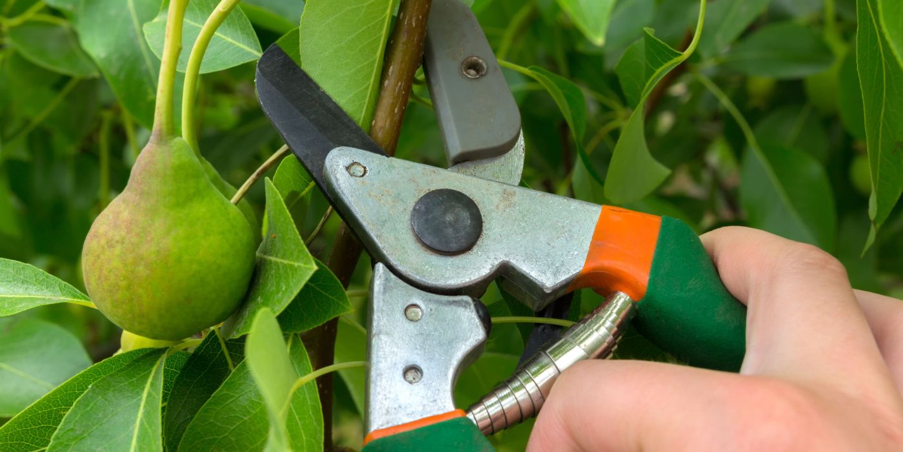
Q1. How long would the metal spring rod located at (552, 366) be if I held it up to a ruler?
A1. 3.7 centimeters

Q2. How wide should I open the fingers to get around the pivot bolt located at (447, 221)?
A2. 1.4 centimeters

Q3. Let me know whether the green pear located at (169, 248) exceeds 7 centimeters in width. Reply YES or NO.
A3. NO

Q4. Using depth, how far is the green pear located at (169, 248) from the green leaf located at (275, 267)?
A4. 1.9 centimeters

Q5. Can I get the width of the shear blade located at (305, 113)?
A5. 1.2 centimeters

